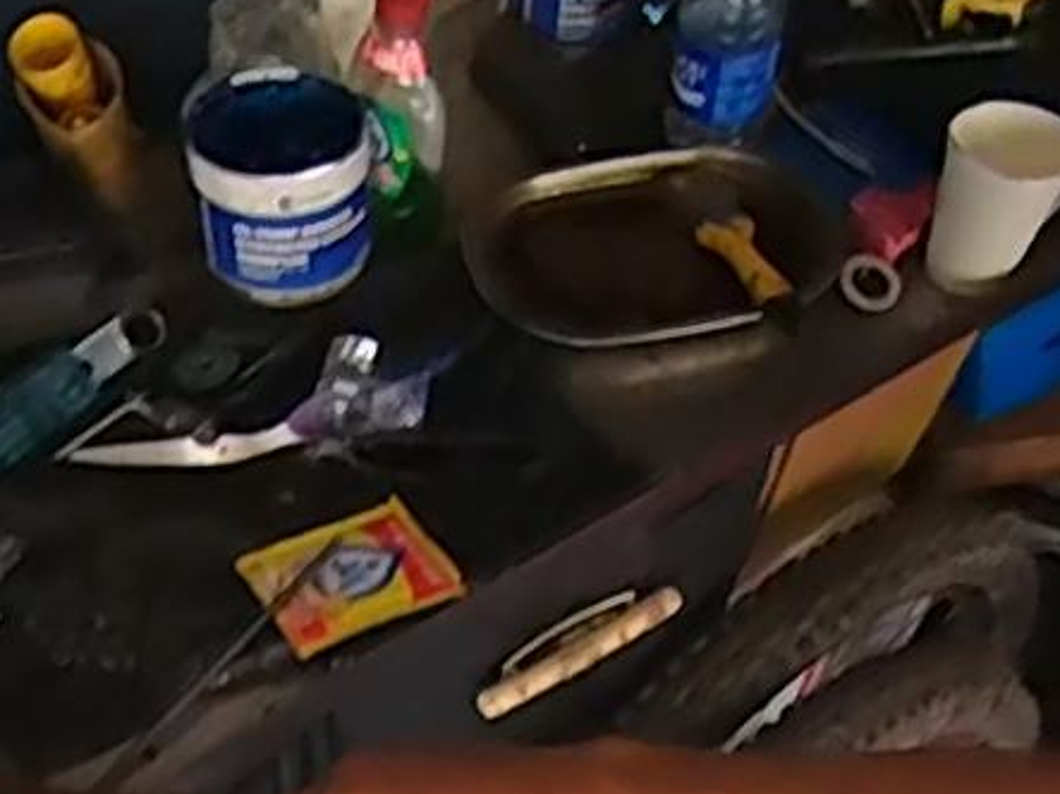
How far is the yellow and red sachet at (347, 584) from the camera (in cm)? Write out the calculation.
Endpoints: (275, 625), (447, 554)
Real size ≈ 9.3 cm
Size in pixels = sqrt((447 - 275)^2 + (625 - 554)^2) = 186 px
Focal length ≈ 1420 px
Distance from the camera = focal length * real size / size in pixels = 1420 * 9.3 / 186 = 71.0 cm
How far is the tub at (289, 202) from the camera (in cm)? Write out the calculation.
Endpoints: (278, 66), (278, 308)
Real size ≈ 14.0 cm
Size in pixels = 308 - 66 = 242 px
Distance from the camera = focal length * real size / size in pixels = 1420 * 14.0 / 242 = 82.1 cm
